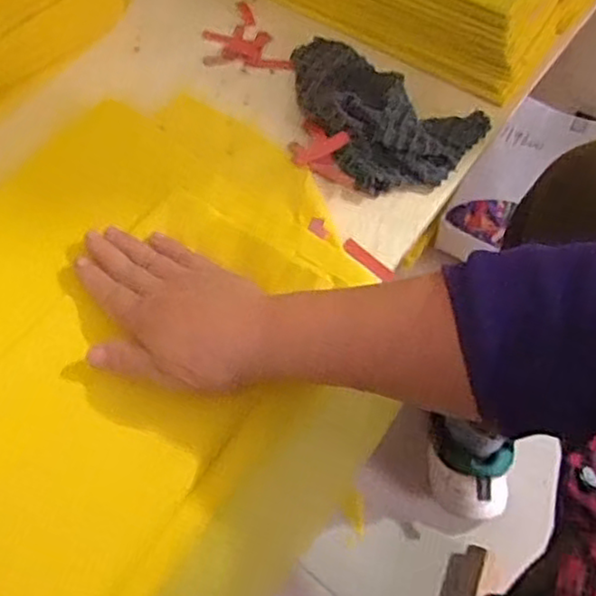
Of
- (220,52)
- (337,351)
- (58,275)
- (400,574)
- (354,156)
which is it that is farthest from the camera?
(400,574)

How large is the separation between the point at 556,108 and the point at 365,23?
0.50m

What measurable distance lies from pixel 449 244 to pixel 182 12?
1.706ft

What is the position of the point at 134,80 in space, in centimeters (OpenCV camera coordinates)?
(-14.7, -19.5, 57.8)

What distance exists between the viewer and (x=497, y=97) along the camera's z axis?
0.60 m

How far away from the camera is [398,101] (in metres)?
0.55

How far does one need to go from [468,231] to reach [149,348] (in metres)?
0.63

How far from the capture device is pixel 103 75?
57.9cm

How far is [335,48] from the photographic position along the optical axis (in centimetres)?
58.8

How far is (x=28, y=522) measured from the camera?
404mm

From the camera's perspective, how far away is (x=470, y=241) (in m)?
0.97

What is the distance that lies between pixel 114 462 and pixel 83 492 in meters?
0.02

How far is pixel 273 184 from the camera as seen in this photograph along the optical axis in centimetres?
54.0

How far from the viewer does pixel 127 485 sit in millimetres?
410

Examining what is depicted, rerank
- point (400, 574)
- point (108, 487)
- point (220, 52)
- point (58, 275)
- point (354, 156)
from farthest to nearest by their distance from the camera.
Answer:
point (400, 574), point (220, 52), point (354, 156), point (58, 275), point (108, 487)

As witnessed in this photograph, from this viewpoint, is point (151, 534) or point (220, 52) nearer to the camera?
point (151, 534)

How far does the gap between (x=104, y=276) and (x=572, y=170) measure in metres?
0.39

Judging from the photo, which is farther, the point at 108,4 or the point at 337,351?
the point at 108,4

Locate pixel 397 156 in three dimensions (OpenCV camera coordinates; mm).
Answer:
(80, -117, 543)

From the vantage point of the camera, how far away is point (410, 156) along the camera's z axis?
542 mm

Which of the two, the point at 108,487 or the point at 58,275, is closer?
the point at 108,487

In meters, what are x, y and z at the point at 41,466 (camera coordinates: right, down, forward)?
(-0.153, 0.096, 0.420)

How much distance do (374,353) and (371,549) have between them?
527mm
